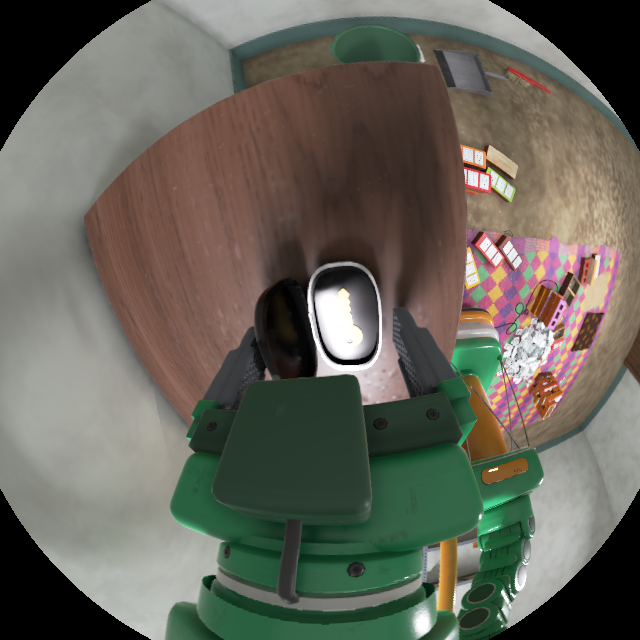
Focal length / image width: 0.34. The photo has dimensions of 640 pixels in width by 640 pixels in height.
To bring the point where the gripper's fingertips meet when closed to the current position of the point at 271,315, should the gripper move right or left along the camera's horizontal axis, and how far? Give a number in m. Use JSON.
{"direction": "left", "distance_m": 0.036}

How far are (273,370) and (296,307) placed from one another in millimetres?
52

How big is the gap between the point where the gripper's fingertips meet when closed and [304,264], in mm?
54

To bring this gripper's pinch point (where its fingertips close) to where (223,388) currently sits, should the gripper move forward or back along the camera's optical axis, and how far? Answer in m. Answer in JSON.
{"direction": "back", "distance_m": 0.057}

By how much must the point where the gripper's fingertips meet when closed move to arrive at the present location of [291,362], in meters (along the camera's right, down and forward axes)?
(-0.027, 0.022, 0.001)

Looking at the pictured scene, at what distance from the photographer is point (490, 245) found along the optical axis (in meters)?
0.713

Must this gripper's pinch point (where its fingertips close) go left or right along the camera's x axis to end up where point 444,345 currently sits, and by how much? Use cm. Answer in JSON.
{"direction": "right", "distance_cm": 10.7}

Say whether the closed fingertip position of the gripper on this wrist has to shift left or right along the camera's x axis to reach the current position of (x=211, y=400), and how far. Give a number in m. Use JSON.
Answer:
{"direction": "left", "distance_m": 0.059}

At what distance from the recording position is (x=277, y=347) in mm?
142

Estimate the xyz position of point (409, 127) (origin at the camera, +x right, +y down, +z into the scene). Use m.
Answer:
(0.059, -0.127, 0.095)

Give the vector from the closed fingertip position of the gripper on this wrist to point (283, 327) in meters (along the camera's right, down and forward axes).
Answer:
(-0.031, -0.004, -0.011)

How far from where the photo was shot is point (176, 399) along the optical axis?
1.036 feet

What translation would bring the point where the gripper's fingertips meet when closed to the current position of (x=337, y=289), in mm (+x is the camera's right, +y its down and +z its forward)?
(7, -32, 1)

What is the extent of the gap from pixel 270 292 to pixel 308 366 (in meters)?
0.085

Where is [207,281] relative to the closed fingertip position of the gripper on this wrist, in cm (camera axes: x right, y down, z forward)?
(-10.9, -4.5, 2.2)

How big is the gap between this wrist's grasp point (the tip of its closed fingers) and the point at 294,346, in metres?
0.027

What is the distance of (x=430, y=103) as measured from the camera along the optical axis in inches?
3.17

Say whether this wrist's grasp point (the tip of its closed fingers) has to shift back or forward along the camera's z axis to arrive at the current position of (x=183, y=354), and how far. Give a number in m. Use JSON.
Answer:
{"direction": "forward", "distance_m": 0.084}

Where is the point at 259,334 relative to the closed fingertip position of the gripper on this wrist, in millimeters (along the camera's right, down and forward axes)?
(-40, -1, -38)

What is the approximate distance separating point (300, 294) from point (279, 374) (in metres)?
0.056
